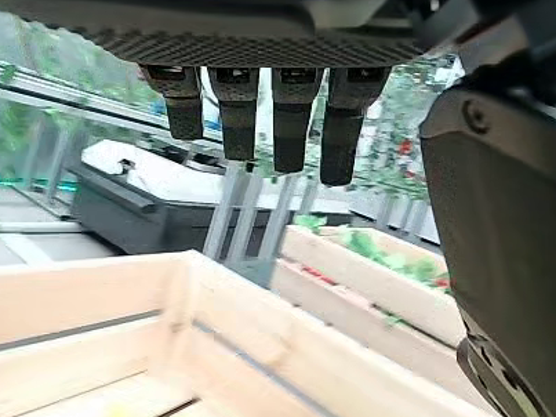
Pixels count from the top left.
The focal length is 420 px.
[INFO] point [318, 243] observed depth: 0.789 metres.
[INFO] point [156, 303] or point [196, 123] nearer camera: Point [196, 123].
[INFO] measured depth of point [335, 314]: 0.755 metres.
[INFO] point [344, 152] depth estimate: 0.173 metres.
[INFO] deeper of point [400, 338] and point [214, 76]: Point [400, 338].
